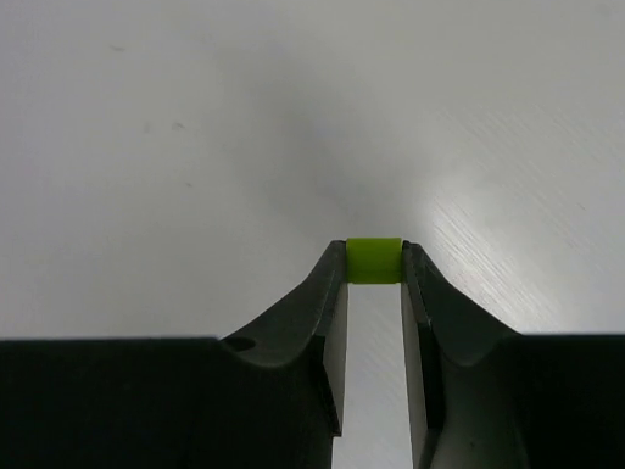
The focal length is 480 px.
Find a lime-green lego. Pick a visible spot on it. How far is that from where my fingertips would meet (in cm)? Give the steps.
Where the fingertips would meet: at (375, 252), depth ≈ 14.9 cm
Lime-green lego: at (373, 258), depth ≈ 13.0 cm
Forward = object depth - fingertip depth = 13.0 - 14.9 = -1.9 cm
Right of the fingertips ≈ 0.0 cm
Down from the fingertips ≈ -0.1 cm
Total distance = sqrt(forward^2 + right^2 + down^2) = sqrt((-1.9)^2 + 0.0^2 + (-0.1)^2) = 1.9 cm
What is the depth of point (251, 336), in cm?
7.8
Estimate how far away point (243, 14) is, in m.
0.33
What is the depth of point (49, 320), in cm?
33.5
